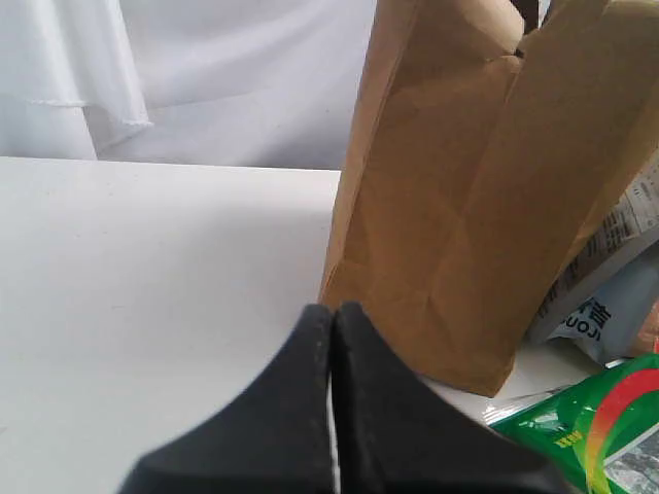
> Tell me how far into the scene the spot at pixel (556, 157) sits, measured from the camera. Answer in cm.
27.9cm
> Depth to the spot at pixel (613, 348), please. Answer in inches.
15.0in
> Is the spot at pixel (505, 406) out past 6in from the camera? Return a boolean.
true
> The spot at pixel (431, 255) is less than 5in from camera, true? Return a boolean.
false
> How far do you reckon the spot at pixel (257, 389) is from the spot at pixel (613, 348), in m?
0.384m
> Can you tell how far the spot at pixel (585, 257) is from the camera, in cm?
38.8cm
